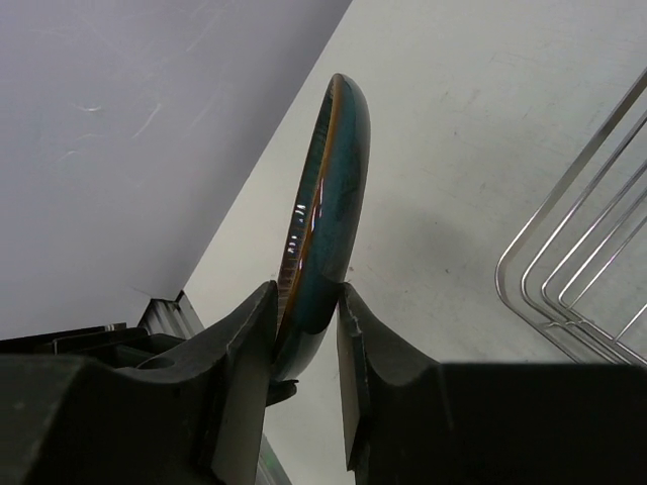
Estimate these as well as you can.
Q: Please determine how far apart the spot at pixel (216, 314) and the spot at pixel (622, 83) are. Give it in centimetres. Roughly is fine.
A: As the crow flies, the spot at pixel (216, 314) to the spot at pixel (622, 83) is 50 centimetres.
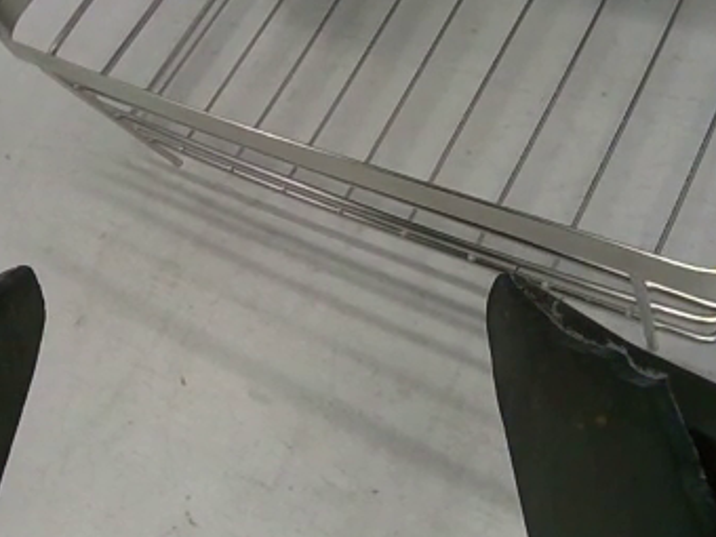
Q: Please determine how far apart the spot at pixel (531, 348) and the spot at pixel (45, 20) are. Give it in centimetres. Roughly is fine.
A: As the crow flies, the spot at pixel (531, 348) to the spot at pixel (45, 20) is 46 centimetres.
